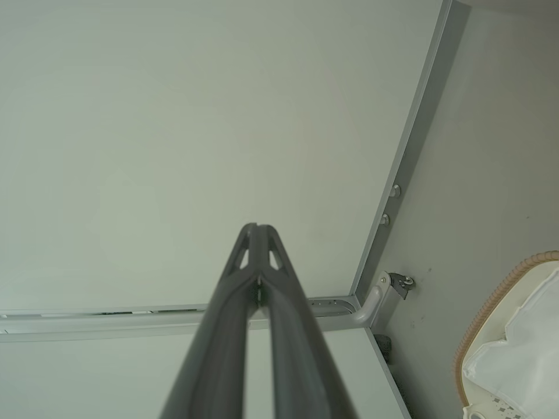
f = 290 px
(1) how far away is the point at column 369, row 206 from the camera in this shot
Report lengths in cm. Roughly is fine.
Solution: Roughly 81 centimeters.
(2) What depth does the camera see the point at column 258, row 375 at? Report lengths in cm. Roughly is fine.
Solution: Roughly 72 centimeters.
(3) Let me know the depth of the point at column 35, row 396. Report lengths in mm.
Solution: Roughly 560 millimeters.
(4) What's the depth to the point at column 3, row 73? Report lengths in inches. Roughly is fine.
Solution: Roughly 18 inches.
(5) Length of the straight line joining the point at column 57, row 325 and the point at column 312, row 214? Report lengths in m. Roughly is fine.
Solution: Roughly 0.75 meters.
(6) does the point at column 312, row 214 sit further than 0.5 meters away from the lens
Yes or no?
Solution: Yes.
